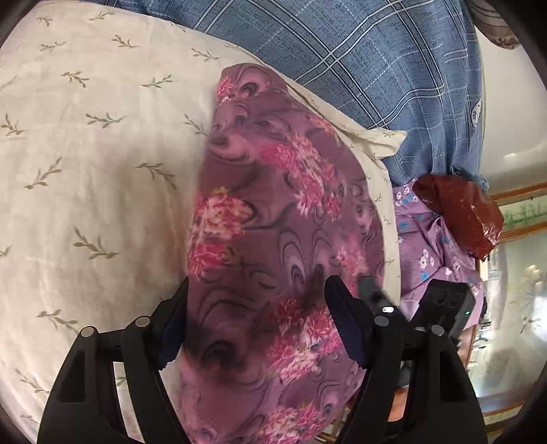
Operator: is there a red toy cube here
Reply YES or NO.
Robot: NO.
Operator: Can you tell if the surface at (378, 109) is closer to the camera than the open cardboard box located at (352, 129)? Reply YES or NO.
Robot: Can't see any open cardboard box.
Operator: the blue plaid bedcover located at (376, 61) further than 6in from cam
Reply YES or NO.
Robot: YES.
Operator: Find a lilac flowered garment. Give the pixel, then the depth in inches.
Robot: (430, 246), 15in
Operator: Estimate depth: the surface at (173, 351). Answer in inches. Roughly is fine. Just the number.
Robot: 3
